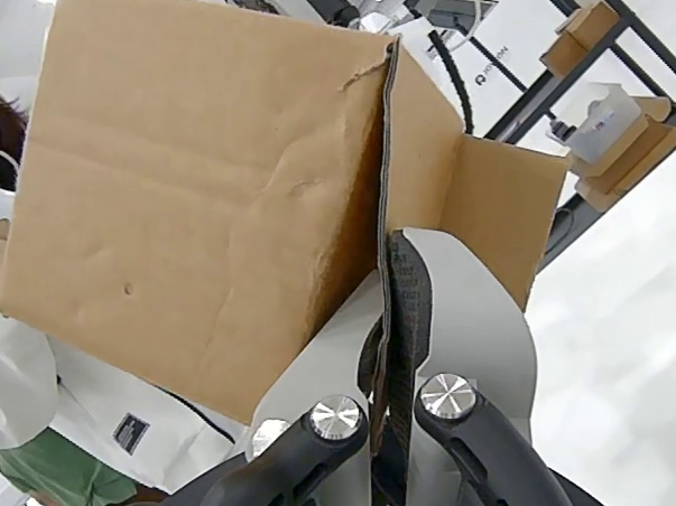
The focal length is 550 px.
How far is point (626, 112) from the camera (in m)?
1.262
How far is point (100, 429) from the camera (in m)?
0.725
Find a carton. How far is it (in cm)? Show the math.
Pixel: (212, 165)
Endpoints: (228, 416), (325, 27)
Apparent span = √((325 - 228)² + (416 - 27)²) = 401 px
Real span ≈ 9.5 cm
Distance = focal length · real span / apparent span = 550 · 9.5 / 401 = 13.0 cm
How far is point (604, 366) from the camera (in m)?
0.397
